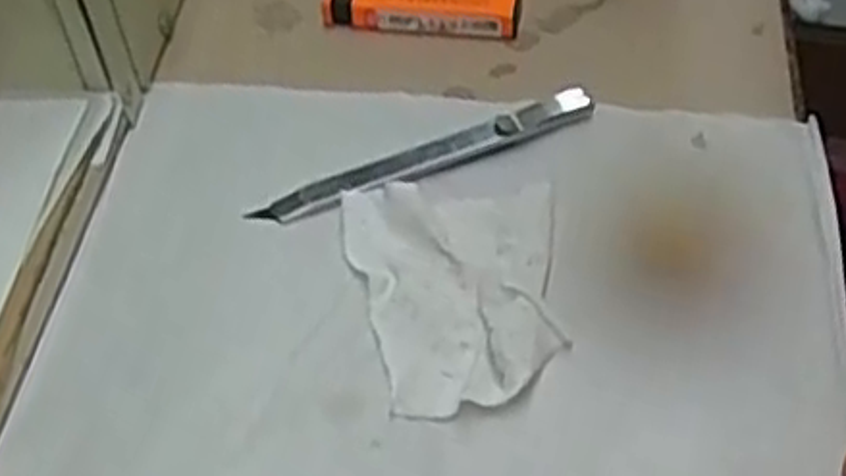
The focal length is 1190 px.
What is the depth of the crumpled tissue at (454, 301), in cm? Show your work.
Opposite edges: (414, 184), (414, 419)
True size ≈ 7.8 cm
Size in pixels = 419 − 184 = 235 px
Distance = focal length × true size / size in pixels = 1190 × 7.8 / 235 = 39.5 cm
